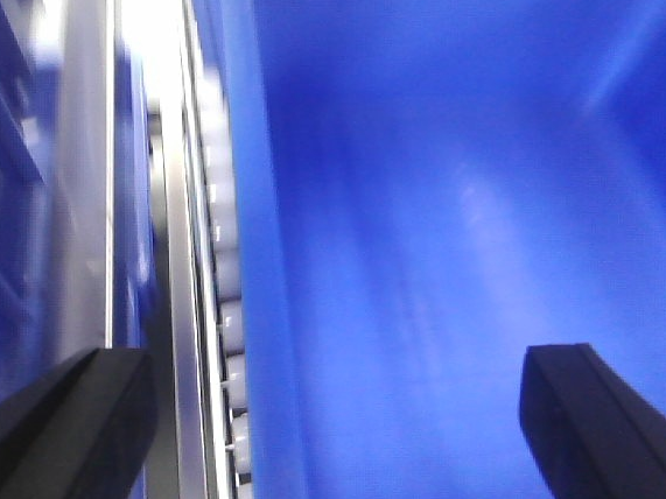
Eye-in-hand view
(1) Quick one: point (560, 433) nearer the lens than the roller track at (224, 314)?
Solution: yes
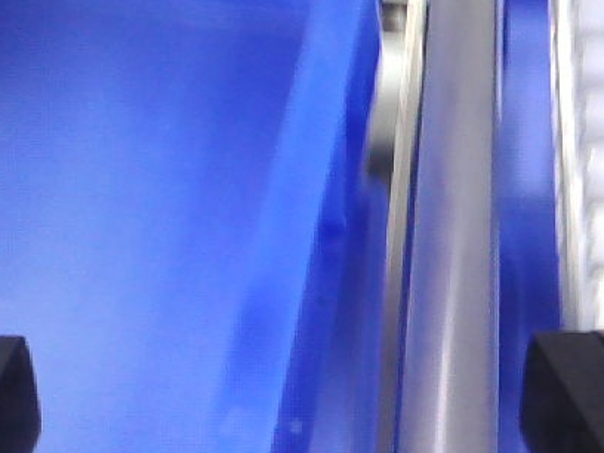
(2) Quick one: point (280, 298) nearer the lens than point (56, 307)?
Solution: yes
